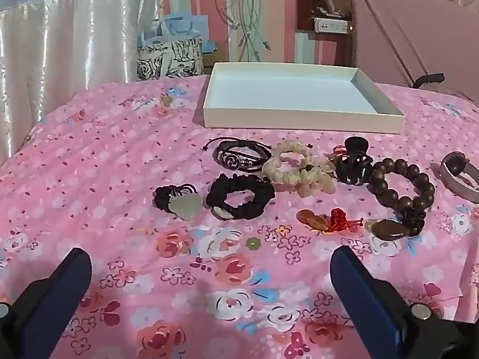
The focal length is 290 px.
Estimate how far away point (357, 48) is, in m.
0.988
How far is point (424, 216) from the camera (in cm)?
24.5
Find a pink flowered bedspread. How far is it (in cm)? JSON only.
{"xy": [210, 354], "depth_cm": 17.4}
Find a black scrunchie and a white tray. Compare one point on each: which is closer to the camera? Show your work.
Black scrunchie: at (223, 186), depth ≈ 31.4 cm
White tray: at (247, 95), depth ≈ 53.5 cm
Depths: 31.4 < 53.5
Answer: black scrunchie
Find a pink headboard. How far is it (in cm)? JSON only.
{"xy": [388, 20], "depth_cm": 91.9}
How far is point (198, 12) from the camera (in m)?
1.111
